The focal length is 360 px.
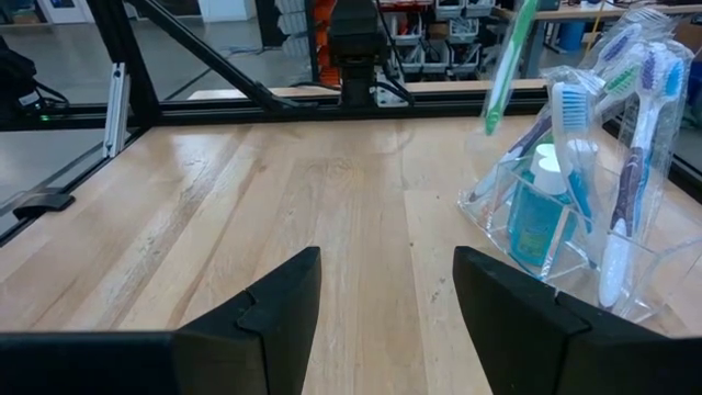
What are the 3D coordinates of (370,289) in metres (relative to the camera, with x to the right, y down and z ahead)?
(0.015, 0.076, 0.297)

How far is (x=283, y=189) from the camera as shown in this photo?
429 mm

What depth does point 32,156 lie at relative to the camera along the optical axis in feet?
1.847

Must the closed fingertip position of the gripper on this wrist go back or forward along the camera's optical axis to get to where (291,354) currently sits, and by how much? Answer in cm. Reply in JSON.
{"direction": "back", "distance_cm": 3.5}

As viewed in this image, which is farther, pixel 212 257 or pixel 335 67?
pixel 335 67

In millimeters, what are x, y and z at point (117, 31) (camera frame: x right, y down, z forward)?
(-353, -252, 528)

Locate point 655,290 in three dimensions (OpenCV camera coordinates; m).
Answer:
(0.241, 0.073, 0.278)

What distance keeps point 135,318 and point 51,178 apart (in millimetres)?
320

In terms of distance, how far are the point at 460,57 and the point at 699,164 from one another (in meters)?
1.871

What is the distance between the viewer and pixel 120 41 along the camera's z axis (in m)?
0.534

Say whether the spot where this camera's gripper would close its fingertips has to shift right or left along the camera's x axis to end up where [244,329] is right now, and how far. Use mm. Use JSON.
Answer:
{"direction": "left", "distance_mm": 28}

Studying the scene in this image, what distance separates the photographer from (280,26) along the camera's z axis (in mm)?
2463

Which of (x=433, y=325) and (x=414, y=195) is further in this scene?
(x=414, y=195)

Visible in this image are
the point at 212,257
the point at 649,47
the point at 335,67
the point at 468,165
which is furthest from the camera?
the point at 335,67

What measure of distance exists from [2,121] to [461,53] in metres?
2.037

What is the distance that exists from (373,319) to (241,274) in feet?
0.414

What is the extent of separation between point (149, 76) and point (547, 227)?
0.626 metres

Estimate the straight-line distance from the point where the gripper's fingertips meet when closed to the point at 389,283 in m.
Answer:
0.199

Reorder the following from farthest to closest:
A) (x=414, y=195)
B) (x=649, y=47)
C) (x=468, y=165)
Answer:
(x=468, y=165), (x=414, y=195), (x=649, y=47)

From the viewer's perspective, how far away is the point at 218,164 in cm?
48.9

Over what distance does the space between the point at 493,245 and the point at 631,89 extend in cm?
16.1

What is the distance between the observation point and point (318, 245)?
0.344 m

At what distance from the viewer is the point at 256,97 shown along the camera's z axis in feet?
1.895

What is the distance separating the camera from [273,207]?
398 millimetres

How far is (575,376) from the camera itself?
0.056 metres

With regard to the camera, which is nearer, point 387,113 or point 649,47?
point 649,47

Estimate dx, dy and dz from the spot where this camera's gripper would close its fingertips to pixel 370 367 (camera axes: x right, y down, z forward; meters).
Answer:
(0.002, 0.096, 0.131)
